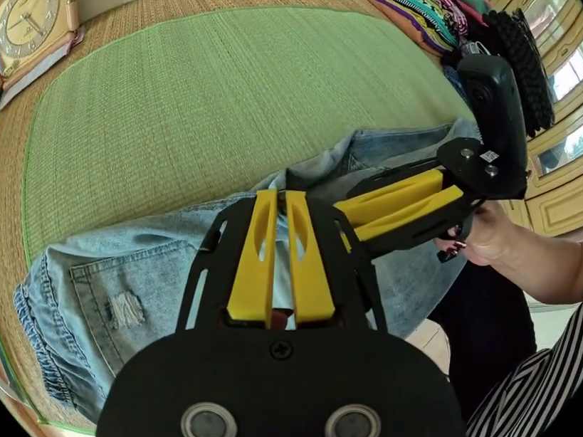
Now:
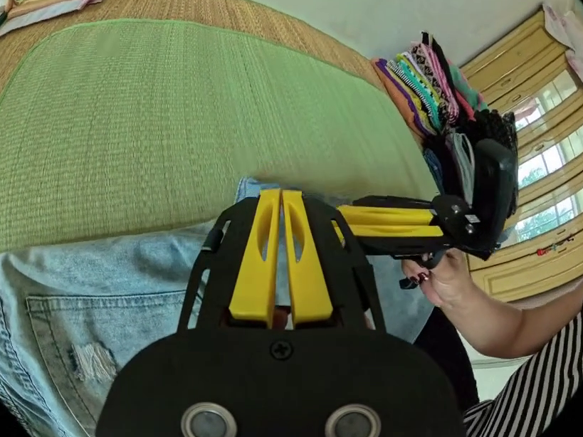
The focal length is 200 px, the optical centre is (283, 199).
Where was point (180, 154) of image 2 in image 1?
[176, 127]
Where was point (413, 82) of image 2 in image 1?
[410, 1]
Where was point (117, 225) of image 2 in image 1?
[138, 196]
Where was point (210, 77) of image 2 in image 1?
[190, 59]
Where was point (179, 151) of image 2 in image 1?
[175, 125]
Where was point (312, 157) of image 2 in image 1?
[303, 95]
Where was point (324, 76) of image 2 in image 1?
[306, 20]
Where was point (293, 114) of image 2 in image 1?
[276, 63]
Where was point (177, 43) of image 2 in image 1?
[155, 43]
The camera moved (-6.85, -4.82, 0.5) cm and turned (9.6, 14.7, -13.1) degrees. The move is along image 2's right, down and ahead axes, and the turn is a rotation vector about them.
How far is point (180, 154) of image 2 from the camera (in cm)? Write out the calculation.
Same point in image 1: (176, 127)
Lens distortion: too large to triangulate
Depth by eye ≈ 22.8 cm
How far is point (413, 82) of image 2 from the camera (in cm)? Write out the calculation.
Same point in image 1: (410, 1)
Lens distortion: too large to triangulate
Depth by eye ≈ 70.3 cm
